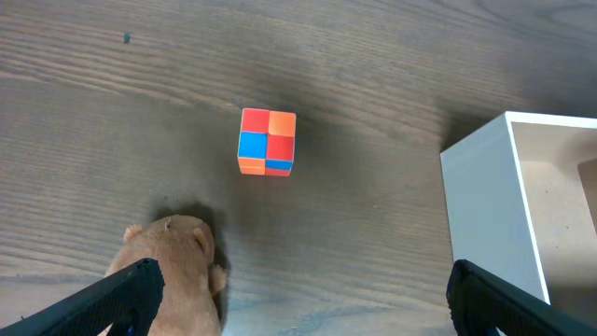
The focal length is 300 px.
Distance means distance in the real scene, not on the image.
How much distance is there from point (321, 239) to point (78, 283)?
0.221m

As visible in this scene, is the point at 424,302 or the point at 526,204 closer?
the point at 526,204

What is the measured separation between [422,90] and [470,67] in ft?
0.279

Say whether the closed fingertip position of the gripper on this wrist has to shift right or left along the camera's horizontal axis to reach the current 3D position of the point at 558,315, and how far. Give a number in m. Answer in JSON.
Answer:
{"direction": "right", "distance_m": 0.052}

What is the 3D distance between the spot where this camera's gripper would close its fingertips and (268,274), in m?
0.204

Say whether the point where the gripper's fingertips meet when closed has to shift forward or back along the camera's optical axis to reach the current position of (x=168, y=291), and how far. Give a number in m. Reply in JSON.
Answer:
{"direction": "forward", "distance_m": 0.105}

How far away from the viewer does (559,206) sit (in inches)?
13.72

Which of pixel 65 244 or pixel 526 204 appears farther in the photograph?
pixel 65 244

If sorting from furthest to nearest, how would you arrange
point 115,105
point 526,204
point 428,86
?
1. point 428,86
2. point 115,105
3. point 526,204

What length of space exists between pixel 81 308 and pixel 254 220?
235mm

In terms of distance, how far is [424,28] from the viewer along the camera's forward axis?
0.408 metres

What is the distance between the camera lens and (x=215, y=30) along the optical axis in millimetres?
363

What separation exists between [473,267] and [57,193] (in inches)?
13.49

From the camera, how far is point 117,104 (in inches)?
12.53

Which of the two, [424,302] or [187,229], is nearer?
[187,229]

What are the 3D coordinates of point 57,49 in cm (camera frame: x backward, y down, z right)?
(-32.9, -13.0, -26.7)

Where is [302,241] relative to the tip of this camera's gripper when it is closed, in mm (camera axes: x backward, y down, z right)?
(-205, 38, 3)

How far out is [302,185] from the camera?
1.042ft

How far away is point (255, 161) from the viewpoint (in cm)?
27.2

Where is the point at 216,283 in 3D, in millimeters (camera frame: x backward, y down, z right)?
(-255, 97, -71)

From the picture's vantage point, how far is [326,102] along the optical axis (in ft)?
1.155

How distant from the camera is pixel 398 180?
334 mm

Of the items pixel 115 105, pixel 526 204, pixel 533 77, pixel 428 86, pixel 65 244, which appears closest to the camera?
pixel 526 204

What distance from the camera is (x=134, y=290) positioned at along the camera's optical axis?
0.083 metres

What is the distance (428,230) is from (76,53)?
0.429 meters

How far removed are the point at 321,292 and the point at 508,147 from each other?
0.208 metres

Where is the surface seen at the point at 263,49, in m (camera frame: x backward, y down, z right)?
(-0.363, -0.143, -0.045)
